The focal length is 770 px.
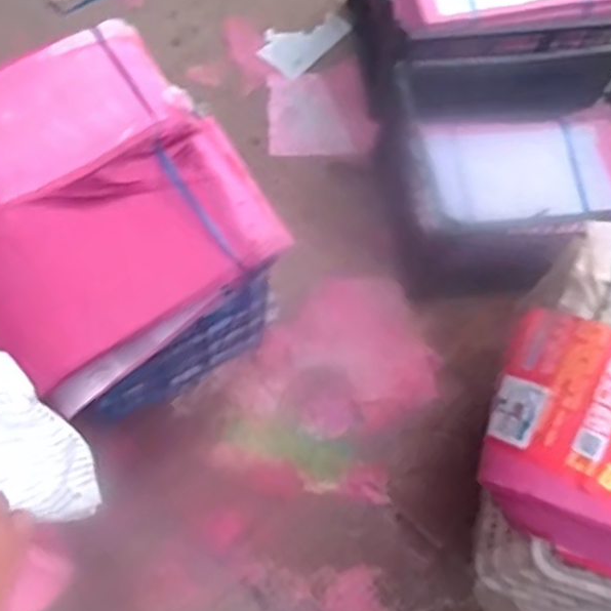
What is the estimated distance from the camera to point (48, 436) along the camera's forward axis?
637mm

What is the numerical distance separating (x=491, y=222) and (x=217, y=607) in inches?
28.84

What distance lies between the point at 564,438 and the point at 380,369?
16.12 inches

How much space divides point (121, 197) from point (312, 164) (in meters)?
0.619

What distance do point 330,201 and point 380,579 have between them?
0.668 metres

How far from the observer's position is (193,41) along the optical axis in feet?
5.269

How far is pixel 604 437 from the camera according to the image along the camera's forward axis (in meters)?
0.982

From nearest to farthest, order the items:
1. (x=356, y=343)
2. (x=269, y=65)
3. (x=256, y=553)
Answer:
(x=256, y=553) → (x=356, y=343) → (x=269, y=65)

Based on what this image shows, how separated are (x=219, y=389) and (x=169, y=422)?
0.351 ft

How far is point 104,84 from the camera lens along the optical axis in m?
1.117

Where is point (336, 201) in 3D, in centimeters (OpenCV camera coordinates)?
(6.0, -20.4, 151.3)

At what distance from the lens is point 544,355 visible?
41.63 inches

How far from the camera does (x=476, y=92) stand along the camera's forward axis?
1425 millimetres

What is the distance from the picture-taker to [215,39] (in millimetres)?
1616

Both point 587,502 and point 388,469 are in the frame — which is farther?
point 388,469

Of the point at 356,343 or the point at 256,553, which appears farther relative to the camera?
the point at 356,343

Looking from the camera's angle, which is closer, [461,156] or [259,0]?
[461,156]

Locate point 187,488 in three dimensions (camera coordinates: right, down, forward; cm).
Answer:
(-19.5, 29.5, 128.8)

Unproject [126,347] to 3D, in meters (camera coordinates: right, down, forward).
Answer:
(-0.227, 0.053, 0.974)

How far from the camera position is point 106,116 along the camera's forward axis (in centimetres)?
110.4

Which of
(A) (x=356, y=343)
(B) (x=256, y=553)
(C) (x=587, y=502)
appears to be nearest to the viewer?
(C) (x=587, y=502)

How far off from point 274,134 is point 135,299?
688 mm

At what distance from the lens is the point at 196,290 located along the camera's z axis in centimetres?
98.9
